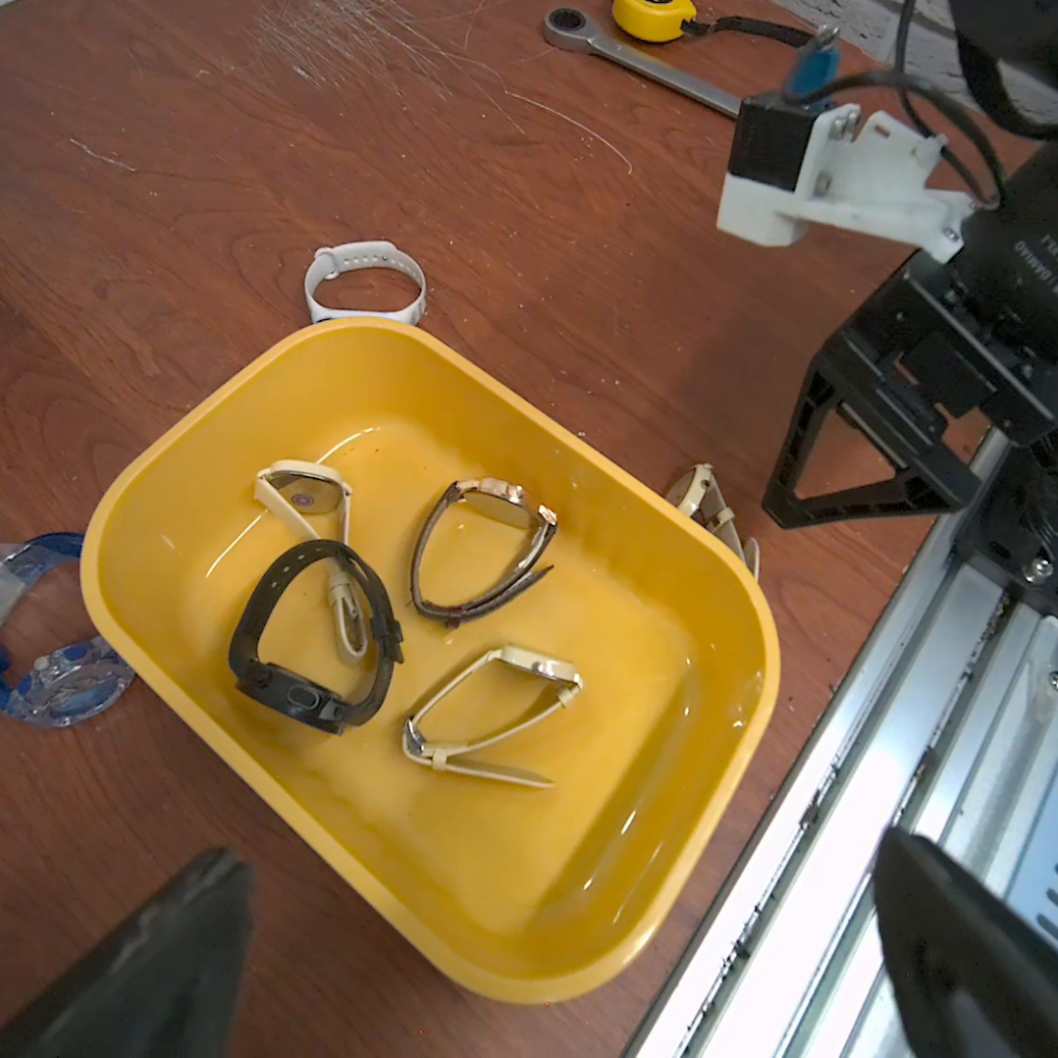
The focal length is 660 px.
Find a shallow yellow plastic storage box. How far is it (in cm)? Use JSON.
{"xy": [529, 883], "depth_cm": 25.5}
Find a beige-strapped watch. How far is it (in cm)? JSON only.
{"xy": [300, 487], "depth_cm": 31.2}
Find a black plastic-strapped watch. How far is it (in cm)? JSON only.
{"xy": [287, 692], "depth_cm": 25.3}
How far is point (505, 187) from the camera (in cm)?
43.7
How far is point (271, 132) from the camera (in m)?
0.44
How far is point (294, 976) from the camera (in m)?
0.24
